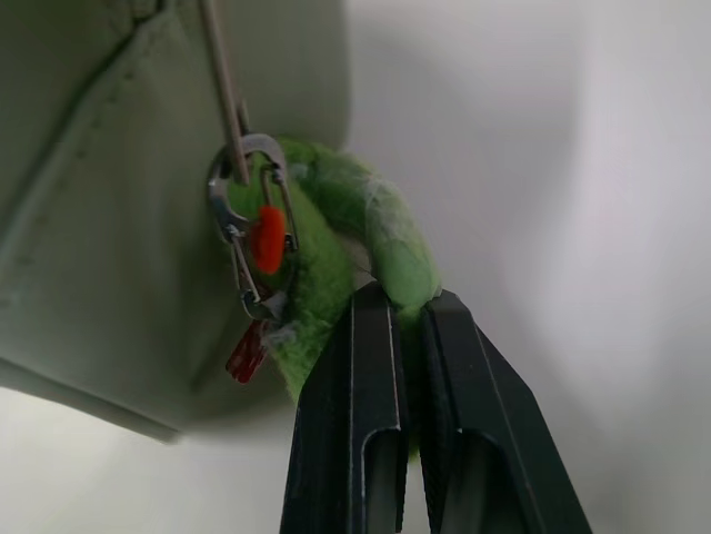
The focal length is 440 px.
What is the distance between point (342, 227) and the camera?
9.2cm

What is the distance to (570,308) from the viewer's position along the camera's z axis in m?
0.105

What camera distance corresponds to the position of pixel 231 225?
82 mm

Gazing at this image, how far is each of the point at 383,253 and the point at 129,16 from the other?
0.175ft

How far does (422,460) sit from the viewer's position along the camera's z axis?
7.1 cm

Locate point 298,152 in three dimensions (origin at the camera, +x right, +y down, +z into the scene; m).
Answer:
(-0.011, -0.024, 0.094)

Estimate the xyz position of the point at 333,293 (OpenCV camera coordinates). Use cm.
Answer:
(-0.3, 0.5, 8.3)

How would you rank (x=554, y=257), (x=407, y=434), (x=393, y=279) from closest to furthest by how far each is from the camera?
(x=407, y=434), (x=393, y=279), (x=554, y=257)

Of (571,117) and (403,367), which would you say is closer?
(403,367)

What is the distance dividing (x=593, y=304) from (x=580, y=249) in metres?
0.015

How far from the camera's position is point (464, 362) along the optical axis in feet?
0.216

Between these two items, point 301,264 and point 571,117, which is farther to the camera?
point 571,117

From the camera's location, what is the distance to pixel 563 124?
5.12 inches

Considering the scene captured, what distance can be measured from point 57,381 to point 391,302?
0.189 ft

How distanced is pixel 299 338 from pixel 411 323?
0.068 feet

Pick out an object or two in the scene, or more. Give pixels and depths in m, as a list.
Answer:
- green plush keychain (333, 239): 0.089 m

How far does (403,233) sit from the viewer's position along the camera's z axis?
3.24 inches

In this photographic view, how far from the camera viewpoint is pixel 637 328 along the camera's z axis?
0.102m
